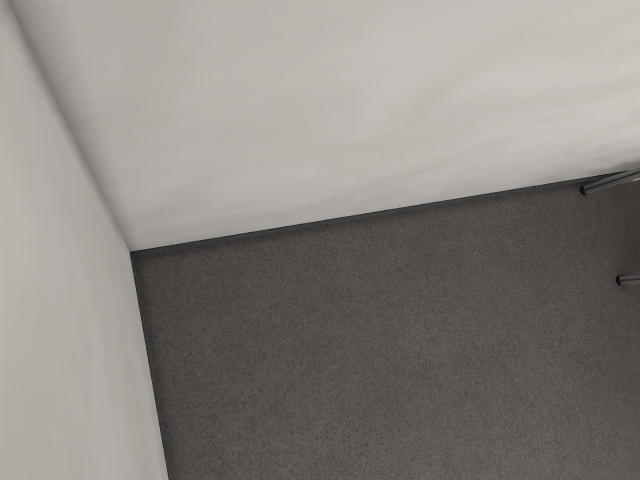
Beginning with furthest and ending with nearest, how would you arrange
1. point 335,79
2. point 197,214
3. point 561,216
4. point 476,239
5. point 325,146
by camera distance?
point 561,216
point 476,239
point 197,214
point 325,146
point 335,79

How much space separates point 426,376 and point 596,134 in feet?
3.71

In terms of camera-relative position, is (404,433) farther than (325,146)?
Yes

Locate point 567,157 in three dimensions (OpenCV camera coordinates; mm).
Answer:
(839, -280, 1667)

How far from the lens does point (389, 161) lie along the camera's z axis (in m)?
1.18

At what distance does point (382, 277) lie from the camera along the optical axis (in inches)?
80.74

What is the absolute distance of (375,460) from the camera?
6.281 feet

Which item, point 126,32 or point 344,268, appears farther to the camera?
point 344,268

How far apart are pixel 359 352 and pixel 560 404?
995 millimetres

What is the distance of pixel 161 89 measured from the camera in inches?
22.80

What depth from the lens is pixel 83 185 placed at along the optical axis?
67.4cm

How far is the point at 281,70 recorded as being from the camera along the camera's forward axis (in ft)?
1.95

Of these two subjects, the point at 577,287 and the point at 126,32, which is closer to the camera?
the point at 126,32

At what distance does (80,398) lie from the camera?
394 mm

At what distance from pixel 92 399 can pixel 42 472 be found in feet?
0.66

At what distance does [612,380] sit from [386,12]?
94.39 inches

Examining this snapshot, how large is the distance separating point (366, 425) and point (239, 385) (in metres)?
0.53

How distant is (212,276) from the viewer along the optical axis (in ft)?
6.05

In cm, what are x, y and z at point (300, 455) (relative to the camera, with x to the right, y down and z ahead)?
(-7.3, 80.3, 183.3)

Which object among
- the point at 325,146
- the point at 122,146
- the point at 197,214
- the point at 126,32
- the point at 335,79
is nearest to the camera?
the point at 126,32

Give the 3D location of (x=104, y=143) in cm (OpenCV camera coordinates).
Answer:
(-30.8, -13.8, 70.3)

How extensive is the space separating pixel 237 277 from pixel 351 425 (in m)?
0.72

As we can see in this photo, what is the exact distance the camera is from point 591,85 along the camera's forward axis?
3.018 feet
